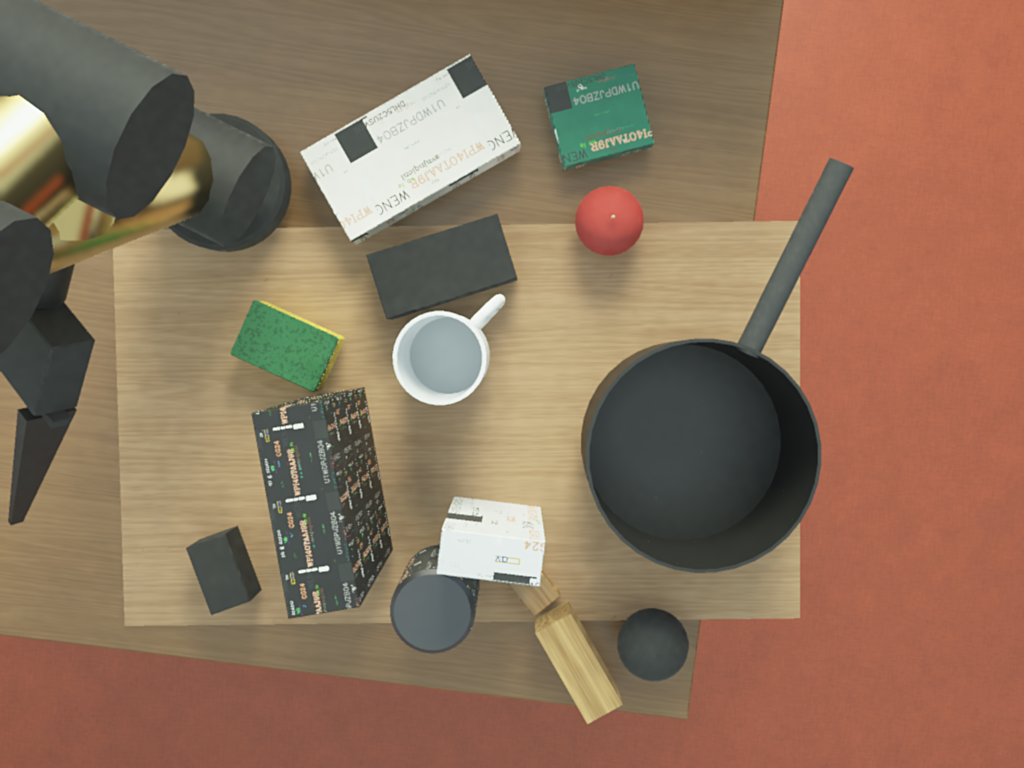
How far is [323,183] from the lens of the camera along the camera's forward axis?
928 mm

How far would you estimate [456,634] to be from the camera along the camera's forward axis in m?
0.874

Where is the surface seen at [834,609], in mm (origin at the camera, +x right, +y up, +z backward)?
(507, -355, -1599)

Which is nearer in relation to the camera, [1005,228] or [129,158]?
[129,158]

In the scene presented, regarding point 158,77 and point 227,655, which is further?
point 227,655

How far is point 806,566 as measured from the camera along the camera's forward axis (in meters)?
1.596

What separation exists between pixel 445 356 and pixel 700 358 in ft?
0.797

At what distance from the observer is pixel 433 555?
3.047 ft

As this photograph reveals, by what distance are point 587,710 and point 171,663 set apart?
0.914 metres

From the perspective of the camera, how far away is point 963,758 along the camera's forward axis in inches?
63.35

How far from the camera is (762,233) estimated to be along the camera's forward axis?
38.03 inches

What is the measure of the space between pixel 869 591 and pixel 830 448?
235mm

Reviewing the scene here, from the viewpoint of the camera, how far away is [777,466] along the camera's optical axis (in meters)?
0.972

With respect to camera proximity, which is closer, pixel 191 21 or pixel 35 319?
pixel 35 319

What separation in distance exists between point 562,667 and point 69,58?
0.649 metres

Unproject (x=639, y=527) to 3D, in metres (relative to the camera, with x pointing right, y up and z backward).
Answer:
(0.122, -0.138, -0.975)

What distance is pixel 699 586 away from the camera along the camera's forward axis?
3.222ft
